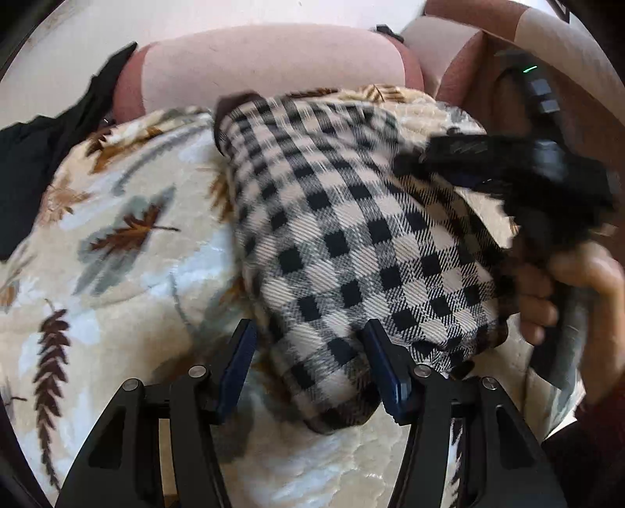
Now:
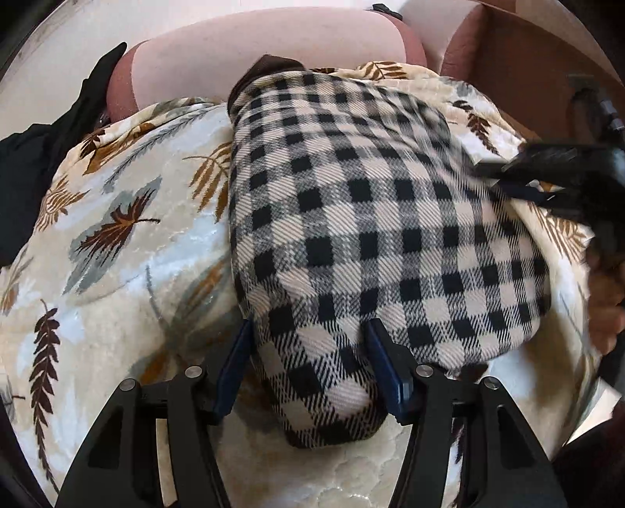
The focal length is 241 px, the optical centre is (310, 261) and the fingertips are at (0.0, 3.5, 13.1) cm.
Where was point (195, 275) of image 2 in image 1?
[221, 284]
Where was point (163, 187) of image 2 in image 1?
[178, 196]
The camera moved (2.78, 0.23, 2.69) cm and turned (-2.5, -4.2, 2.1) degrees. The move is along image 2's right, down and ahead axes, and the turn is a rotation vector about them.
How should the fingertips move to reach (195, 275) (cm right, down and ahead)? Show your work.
Match in image 1: (221, 284)
Lens distortion: too large to triangulate
Depth by eye: about 16.6 cm
Right of the camera: about -8.6 cm
Down from the camera: about 1.1 cm
From the fingertips = (right, down, depth) - fingertips = (-8.6, 1.1, 16.6) - (0.0, 3.5, 13.1) = (-8.6, -2.4, 3.5) cm
Between the fingers? no
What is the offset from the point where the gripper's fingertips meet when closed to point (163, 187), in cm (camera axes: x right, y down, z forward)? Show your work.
Match in image 1: (178, 196)
Lens distortion: too large to triangulate
Depth by eye: about 23.1 cm
Right of the camera: about -16.9 cm
Down from the camera: about -8.5 cm
From the fingertips = (right, down, depth) - fingertips = (-16.9, -8.5, 23.1) - (0.0, 3.5, 13.1) = (-16.9, -12.0, 10.0) cm
Between the fingers? no
